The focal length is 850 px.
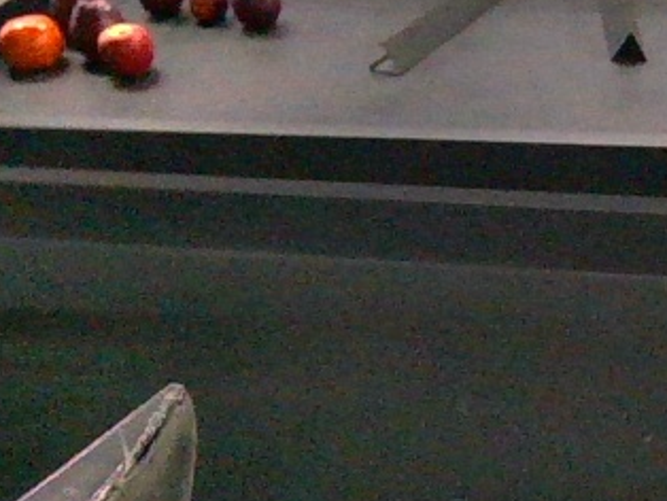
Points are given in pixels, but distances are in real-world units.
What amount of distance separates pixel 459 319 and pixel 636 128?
400 millimetres

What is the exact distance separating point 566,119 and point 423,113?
17.7 cm

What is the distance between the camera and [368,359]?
699 mm

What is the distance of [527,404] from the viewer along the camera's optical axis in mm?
636

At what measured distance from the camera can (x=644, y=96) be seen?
3.390 feet

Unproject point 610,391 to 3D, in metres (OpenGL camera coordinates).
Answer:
(0.215, -0.110, -0.635)

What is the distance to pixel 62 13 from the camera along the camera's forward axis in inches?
53.35

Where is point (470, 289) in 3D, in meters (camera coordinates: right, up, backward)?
(0.124, -0.035, -0.757)

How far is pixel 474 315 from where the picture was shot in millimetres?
728

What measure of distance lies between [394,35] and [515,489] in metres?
0.806

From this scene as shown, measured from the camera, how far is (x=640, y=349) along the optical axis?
2.187 ft

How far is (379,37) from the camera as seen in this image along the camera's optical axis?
128.6cm

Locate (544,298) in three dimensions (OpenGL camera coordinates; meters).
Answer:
(0.188, -0.043, -0.735)

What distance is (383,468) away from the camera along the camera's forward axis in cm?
60.4

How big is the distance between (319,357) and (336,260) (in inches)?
5.39

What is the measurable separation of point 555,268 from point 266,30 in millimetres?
749

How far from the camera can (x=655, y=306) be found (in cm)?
70.5
